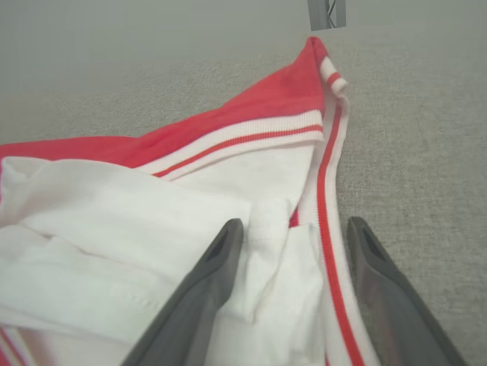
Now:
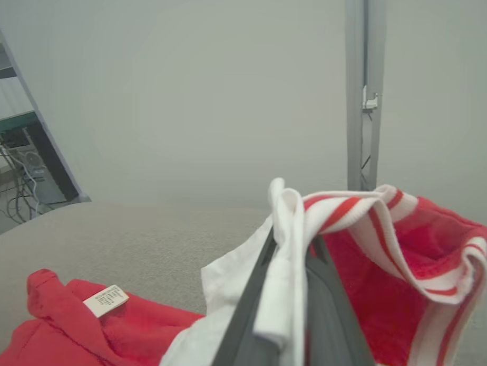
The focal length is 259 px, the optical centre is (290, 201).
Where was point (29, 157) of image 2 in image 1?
out of view
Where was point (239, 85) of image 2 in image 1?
out of view
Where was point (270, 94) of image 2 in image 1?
out of view
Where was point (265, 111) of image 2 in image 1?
out of view
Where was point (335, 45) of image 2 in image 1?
out of view
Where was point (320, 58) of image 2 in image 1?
out of view
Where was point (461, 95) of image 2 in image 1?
out of view
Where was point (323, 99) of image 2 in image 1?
out of view
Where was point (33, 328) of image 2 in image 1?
out of view
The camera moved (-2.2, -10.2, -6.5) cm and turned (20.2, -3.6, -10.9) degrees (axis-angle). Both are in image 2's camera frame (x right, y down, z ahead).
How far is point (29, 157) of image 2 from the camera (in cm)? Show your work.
Same point in image 1: out of view, so can't triangulate
Depth ≈ 122.6 cm
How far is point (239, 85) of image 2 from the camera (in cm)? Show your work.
Same point in image 1: out of view, so can't triangulate
Depth ≈ 63.3 cm
